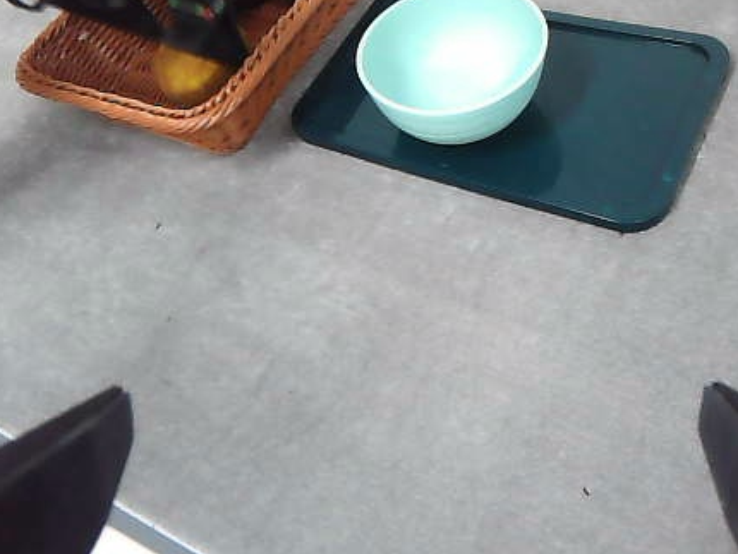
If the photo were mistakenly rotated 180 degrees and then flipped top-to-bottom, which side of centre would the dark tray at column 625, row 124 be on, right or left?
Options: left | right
left

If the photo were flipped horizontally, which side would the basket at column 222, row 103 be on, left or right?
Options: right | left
right

